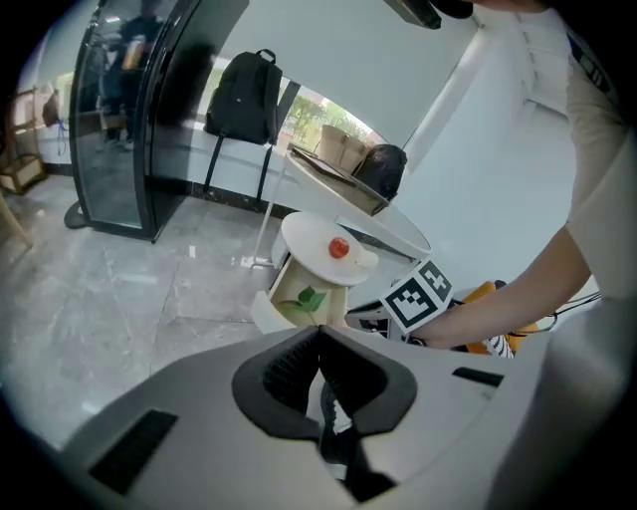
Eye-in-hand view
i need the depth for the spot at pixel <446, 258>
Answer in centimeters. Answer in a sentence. The spot at pixel <446, 258> is at a depth of 155.9 centimeters.
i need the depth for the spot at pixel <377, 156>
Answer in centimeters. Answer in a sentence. The spot at pixel <377, 156> is at a depth of 87.4 centimeters.
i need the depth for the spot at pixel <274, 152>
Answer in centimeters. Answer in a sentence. The spot at pixel <274, 152> is at a depth of 71.2 centimeters.
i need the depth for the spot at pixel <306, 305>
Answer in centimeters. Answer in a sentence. The spot at pixel <306, 305> is at a depth of 49.6 centimeters.
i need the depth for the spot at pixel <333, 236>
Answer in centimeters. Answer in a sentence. The spot at pixel <333, 236> is at a depth of 75.6 centimeters.
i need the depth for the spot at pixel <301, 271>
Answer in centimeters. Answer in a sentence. The spot at pixel <301, 271> is at a depth of 60.3 centimeters.
